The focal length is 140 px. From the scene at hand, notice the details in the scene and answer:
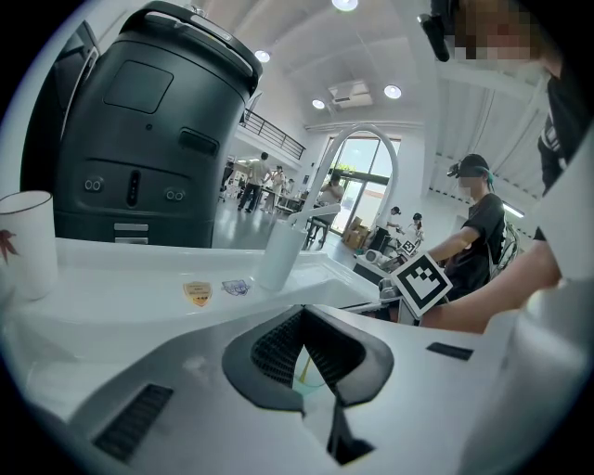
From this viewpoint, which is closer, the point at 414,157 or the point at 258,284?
the point at 258,284

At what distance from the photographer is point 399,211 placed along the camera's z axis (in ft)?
12.11

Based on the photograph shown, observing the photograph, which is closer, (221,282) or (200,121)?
(221,282)

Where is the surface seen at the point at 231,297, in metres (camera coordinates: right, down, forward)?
(-0.095, 0.084, 0.176)

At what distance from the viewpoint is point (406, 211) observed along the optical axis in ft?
11.74

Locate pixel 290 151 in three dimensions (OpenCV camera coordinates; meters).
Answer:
(-0.401, -3.986, 5.886)

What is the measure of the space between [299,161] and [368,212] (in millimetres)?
4124

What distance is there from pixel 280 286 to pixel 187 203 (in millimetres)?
365

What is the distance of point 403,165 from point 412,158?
0.39 m

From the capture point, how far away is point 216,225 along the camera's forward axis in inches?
81.42

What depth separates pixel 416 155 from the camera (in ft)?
10.56

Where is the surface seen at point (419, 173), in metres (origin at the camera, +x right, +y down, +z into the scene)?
(3.608, -1.925, 3.253)

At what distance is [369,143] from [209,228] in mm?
6263

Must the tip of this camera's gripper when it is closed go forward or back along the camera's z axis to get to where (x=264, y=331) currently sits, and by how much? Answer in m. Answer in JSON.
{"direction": "back", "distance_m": 0.047}

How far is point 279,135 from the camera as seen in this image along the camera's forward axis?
17.046ft

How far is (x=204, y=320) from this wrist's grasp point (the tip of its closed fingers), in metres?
0.13

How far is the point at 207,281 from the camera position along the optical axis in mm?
176

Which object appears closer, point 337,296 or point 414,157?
point 337,296

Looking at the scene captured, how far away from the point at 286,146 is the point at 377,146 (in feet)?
12.53

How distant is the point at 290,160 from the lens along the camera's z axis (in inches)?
237.56

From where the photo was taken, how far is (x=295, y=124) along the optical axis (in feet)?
17.31

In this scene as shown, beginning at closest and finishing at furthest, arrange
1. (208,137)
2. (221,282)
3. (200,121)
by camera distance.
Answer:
(221,282)
(200,121)
(208,137)

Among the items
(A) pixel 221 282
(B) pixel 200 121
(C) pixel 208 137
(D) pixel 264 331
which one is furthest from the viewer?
(C) pixel 208 137

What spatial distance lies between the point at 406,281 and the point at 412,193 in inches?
190.48

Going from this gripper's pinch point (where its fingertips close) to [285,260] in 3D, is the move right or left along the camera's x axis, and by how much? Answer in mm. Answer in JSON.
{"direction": "left", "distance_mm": 30}

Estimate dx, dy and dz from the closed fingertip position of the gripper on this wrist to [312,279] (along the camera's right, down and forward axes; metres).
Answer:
(0.021, 0.045, 0.205)

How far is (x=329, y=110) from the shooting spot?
4.51m
